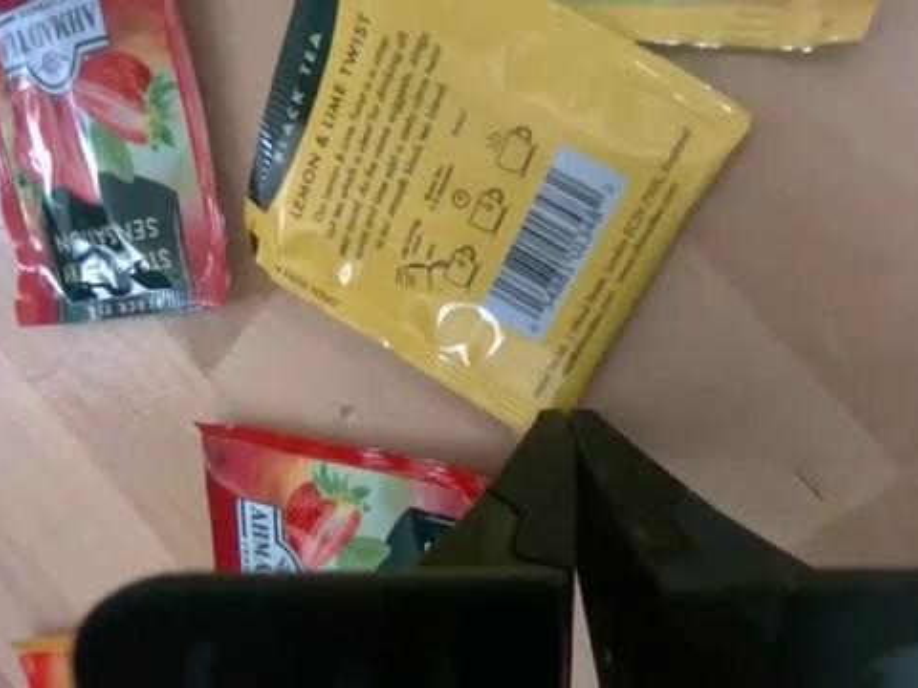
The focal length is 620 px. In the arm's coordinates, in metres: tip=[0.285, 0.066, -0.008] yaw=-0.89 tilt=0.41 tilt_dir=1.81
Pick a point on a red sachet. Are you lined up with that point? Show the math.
Red sachet: pixel (335, 515)
Spot straight below the gripper: (578, 440)
Error right in the image ≈ -0.050 m
Error up in the image ≈ -0.022 m
Image right, in the arm's axes = (cos(yaw), sin(yaw)) = (cos(-0.89), sin(-0.89)) = (0.629, -0.777)
Image up, in the arm's axes = (-sin(yaw), cos(yaw)) = (0.777, 0.629)
Move = error right · image right + error up · image up = -0.050 · (0.629, -0.777) + (-0.022) · (0.777, 0.629) = (-0.049, 0.025) m
Goal = tip + move = (0.285, 0.066) + (-0.049, 0.025) = (0.236, 0.091) m
Distance to move = √((-0.049)² + 0.025²) = 0.055 m
Lined up (within 0.02 m)? 0.055 ≥ 0.02, so no
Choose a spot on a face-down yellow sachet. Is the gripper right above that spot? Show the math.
Face-down yellow sachet: pixel (515, 398)
Spot straight below the gripper: (578, 440)
Error right in the image ≈ -0.011 m
Error up in the image ≈ 0.007 m
Image right, in the arm's axes = (cos(yaw), sin(yaw)) = (cos(-0.89), sin(-0.89)) = (0.629, -0.777)
Image up, in the arm's axes = (-sin(yaw), cos(yaw)) = (0.777, 0.629)
Move = error right · image right + error up · image up = -0.011 · (0.629, -0.777) + 0.007 · (0.777, 0.629) = (-0.001, 0.013) m
Goal = tip + move = (0.285, 0.066) + (-0.001, 0.013) = (0.284, 0.079) m
Distance to move = √((-0.001)² + 0.013²) = 0.013 m
Lined up (within 0.02 m)? 0.013 < 0.02, so yes
